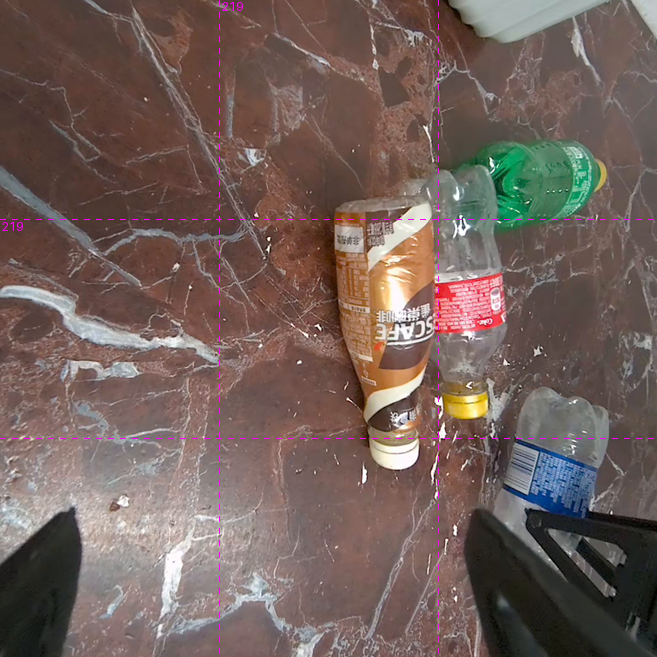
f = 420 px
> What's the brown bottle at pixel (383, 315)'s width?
5.4 centimetres
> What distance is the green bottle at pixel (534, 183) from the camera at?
28.8 centimetres
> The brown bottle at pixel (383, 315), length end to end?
16.7 centimetres
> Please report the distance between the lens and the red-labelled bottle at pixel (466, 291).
26.3 centimetres
